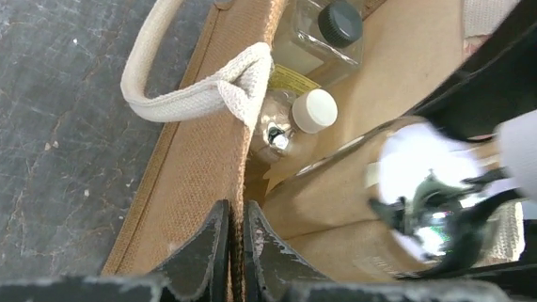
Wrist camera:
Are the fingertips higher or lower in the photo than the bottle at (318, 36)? Lower.
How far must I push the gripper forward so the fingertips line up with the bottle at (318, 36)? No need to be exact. 17 cm.
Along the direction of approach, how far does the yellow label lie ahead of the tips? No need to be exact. 18 cm.
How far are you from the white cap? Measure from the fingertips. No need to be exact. 14 cm.
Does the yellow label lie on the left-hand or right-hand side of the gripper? Right.
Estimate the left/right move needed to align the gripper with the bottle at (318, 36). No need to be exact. Right: 6 cm.
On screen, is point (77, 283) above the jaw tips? No.
